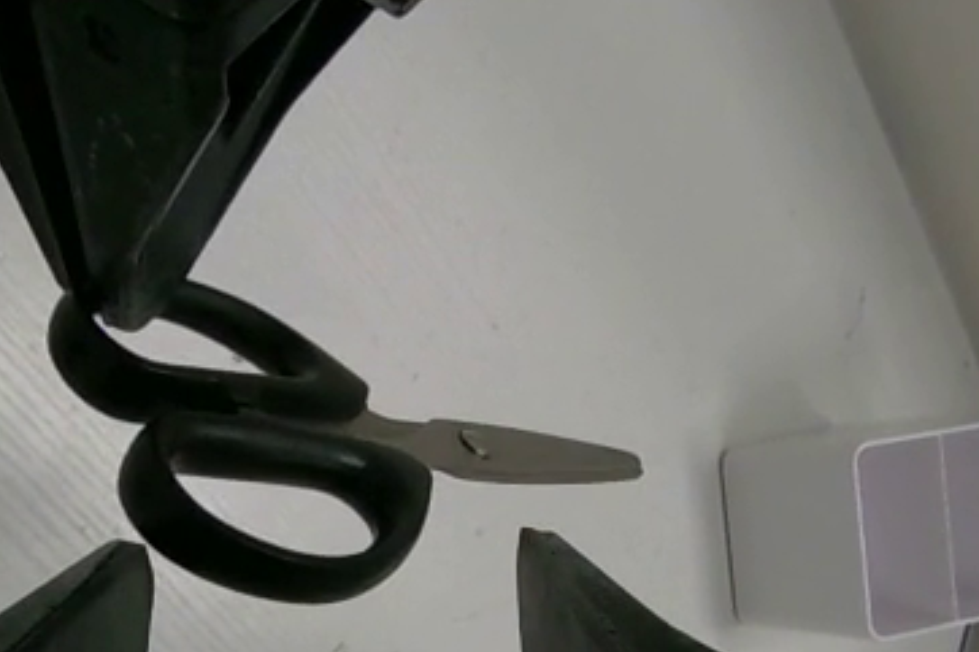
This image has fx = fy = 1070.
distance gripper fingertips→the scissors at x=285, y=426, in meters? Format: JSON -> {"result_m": 0.025}
